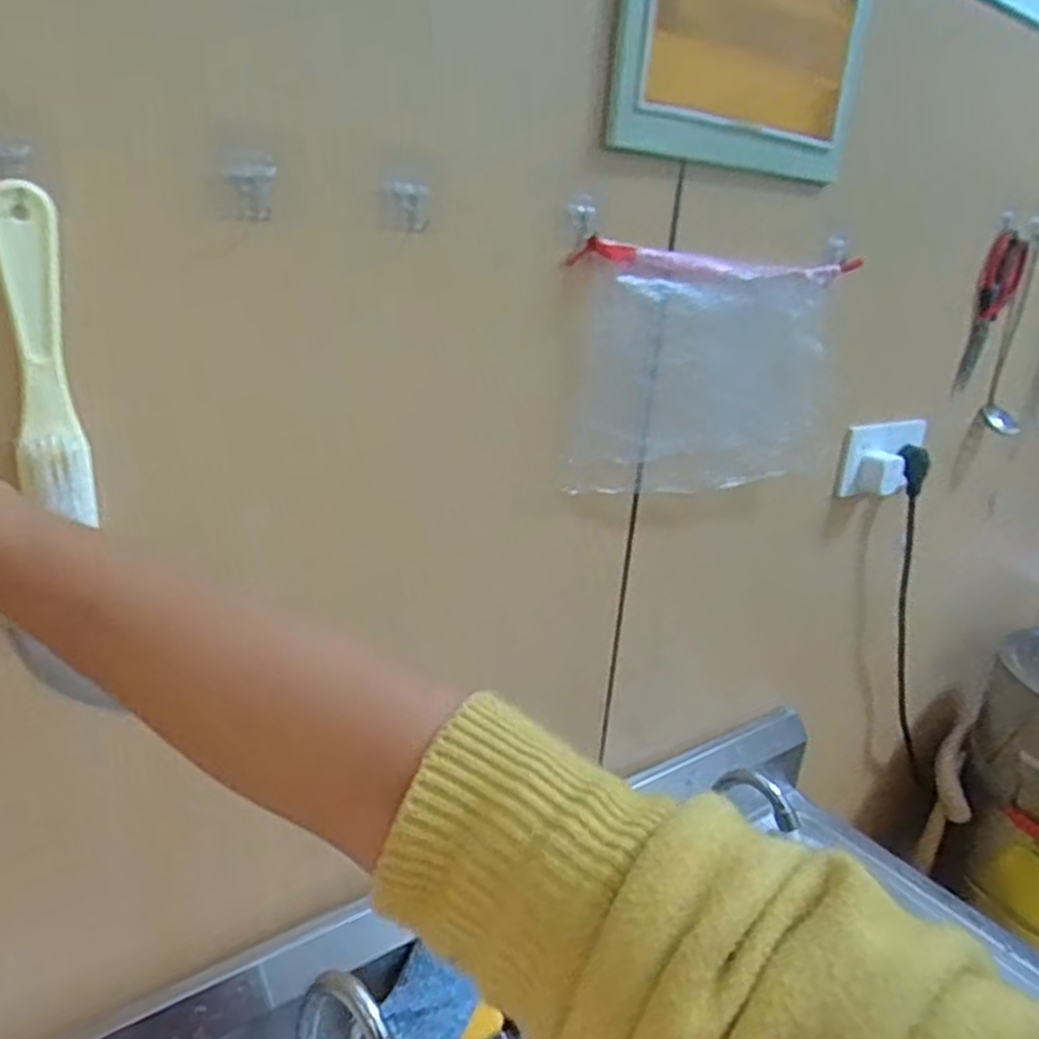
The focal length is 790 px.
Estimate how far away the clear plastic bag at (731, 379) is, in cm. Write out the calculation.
Opposite edges: (566, 265), (860, 265)
Physical size ≈ 29.0 cm
Size in pixels = 860 - 566 = 294 px
Depth = focal length * physical size / size in pixels = 790 * 29.0 / 294 = 77.9 cm
